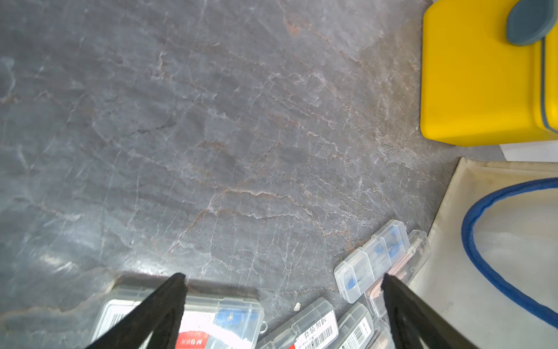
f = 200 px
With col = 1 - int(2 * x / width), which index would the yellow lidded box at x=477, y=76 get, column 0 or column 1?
Column 0.

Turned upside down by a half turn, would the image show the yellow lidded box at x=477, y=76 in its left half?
Yes.

